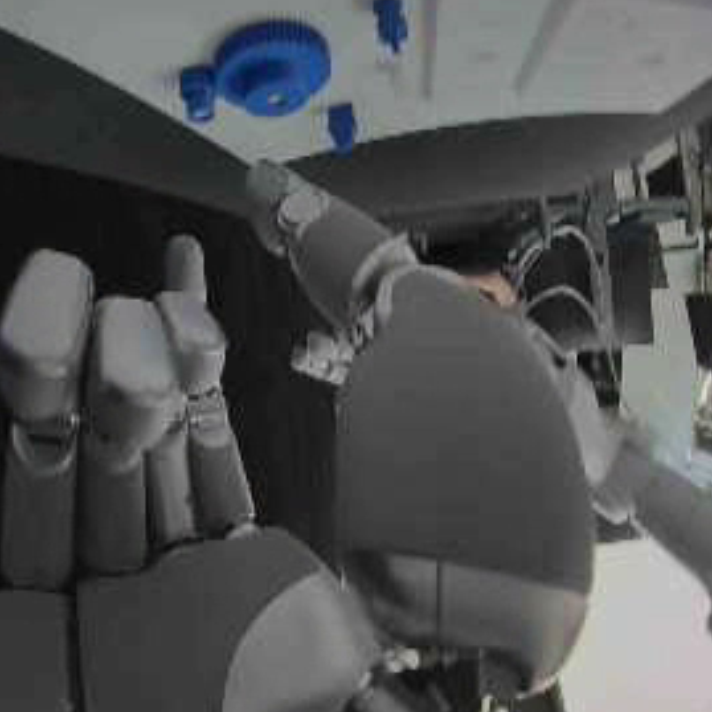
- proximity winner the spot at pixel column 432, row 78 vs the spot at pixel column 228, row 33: the spot at pixel column 228, row 33
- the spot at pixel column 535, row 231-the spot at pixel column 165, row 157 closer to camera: the spot at pixel column 165, row 157
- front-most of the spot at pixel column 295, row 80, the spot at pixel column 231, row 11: the spot at pixel column 231, row 11
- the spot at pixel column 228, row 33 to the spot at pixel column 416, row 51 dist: 4.1 in
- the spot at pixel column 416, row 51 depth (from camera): 6.9 in
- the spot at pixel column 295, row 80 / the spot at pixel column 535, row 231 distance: 56.6 in
